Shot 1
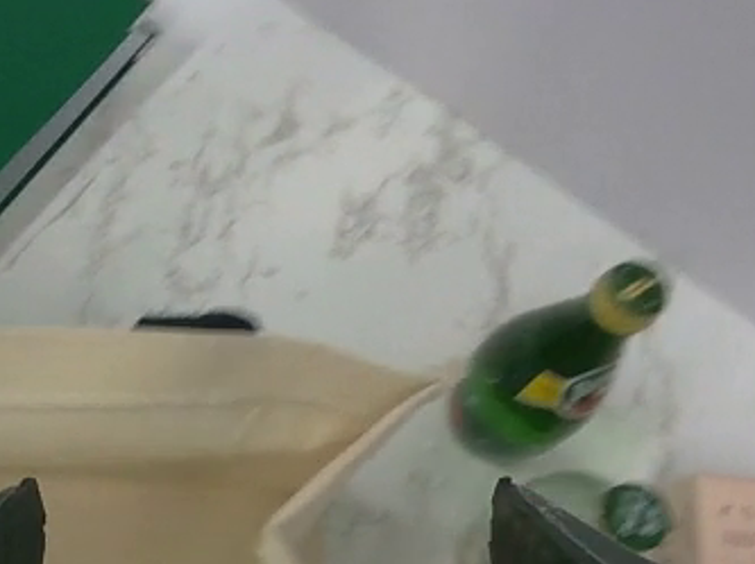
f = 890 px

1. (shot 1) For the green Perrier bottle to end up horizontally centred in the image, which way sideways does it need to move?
Left.
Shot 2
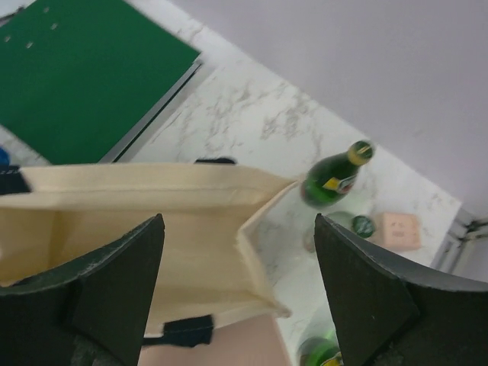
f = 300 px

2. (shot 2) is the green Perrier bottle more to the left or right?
Right.
